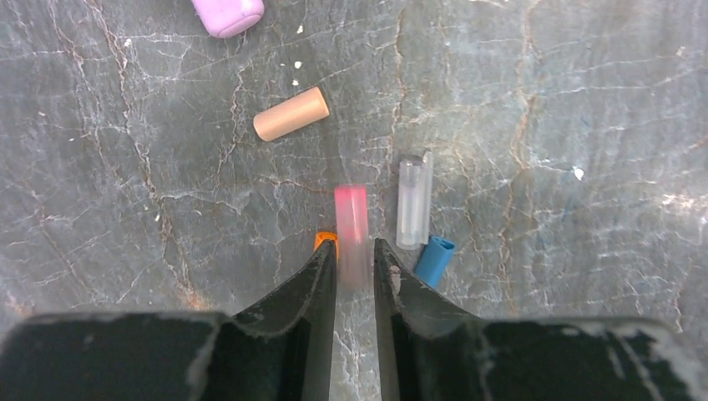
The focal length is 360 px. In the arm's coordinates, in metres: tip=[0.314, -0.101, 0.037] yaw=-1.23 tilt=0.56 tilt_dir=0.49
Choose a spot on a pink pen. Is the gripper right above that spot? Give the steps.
Pink pen: at (230, 16)
Spot straight below the gripper: (359, 227)
Gap right in the picture ≈ -0.045 m
Gap up in the picture ≈ 0.088 m
Picture right, in the arm's axes = (cos(yaw), sin(yaw)) = (cos(-1.23), sin(-1.23)) = (0.334, -0.942)
Picture up, in the arm's axes = (-sin(yaw), cos(yaw)) = (0.942, 0.334)
Move = gap right × picture right + gap up × picture up = -0.045 × (0.334, -0.942) + 0.088 × (0.942, 0.334) = (0.068, 0.072) m
Goal = tip + move = (0.314, -0.101) + (0.068, 0.072) = (0.382, -0.029) m
Distance to move = √(0.068² + 0.072²) = 0.099 m
Lined up (within 0.02 m)? 0.099 ≥ 0.02, so no
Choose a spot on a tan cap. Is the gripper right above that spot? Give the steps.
Tan cap: at (303, 109)
Spot straight below the gripper: (359, 227)
Gap right in the picture ≈ -0.022 m
Gap up in the picture ≈ 0.055 m
Picture right, in the arm's axes = (cos(yaw), sin(yaw)) = (cos(-1.23), sin(-1.23)) = (0.334, -0.942)
Picture up, in the arm's axes = (-sin(yaw), cos(yaw)) = (0.942, 0.334)
Move = gap right × picture right + gap up × picture up = -0.022 × (0.334, -0.942) + 0.055 × (0.942, 0.334) = (0.044, 0.039) m
Goal = tip + move = (0.314, -0.101) + (0.044, 0.039) = (0.358, -0.062) m
Distance to move = √(0.044² + 0.039²) = 0.059 m
Lined up (within 0.02 m)? 0.059 ≥ 0.02, so no
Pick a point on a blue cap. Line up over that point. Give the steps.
Blue cap: at (438, 251)
Spot straight below the gripper: (359, 227)
Gap right in the picture ≈ 0.037 m
Gap up in the picture ≈ -0.010 m
Picture right, in the arm's axes = (cos(yaw), sin(yaw)) = (cos(-1.23), sin(-1.23)) = (0.334, -0.942)
Picture up, in the arm's axes = (-sin(yaw), cos(yaw)) = (0.942, 0.334)
Move = gap right × picture right + gap up × picture up = 0.037 × (0.334, -0.942) + (-0.010) × (0.942, 0.334) = (0.003, -0.038) m
Goal = tip + move = (0.314, -0.101) + (0.003, -0.038) = (0.317, -0.139) m
Distance to move = √(0.003² + (-0.038)²) = 0.038 m
Lined up already (within 0.02 m)? 0.038 ≥ 0.02, so no
